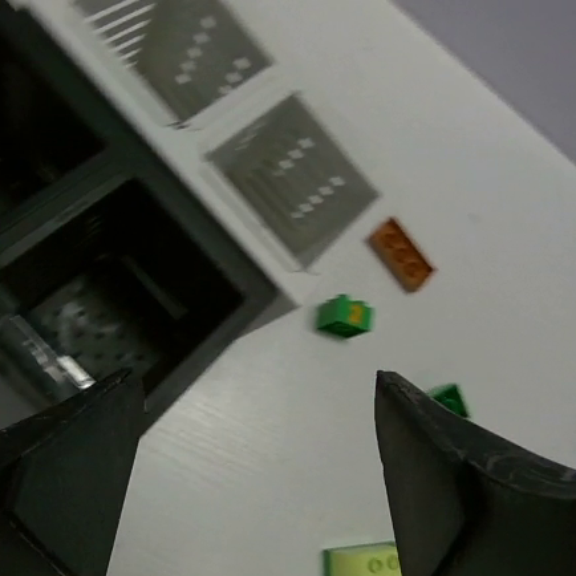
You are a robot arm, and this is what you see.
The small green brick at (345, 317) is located 24.7 cm from the end effector's fingertips.
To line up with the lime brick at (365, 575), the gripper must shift right.
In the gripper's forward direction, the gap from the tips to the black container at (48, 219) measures 8.6 cm.
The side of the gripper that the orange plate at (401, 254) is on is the right.
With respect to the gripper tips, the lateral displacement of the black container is 8.9 cm to the left.
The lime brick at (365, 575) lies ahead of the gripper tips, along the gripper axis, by 1.0 cm.
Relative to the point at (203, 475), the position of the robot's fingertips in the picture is higher.
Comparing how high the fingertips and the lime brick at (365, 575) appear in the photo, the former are higher.
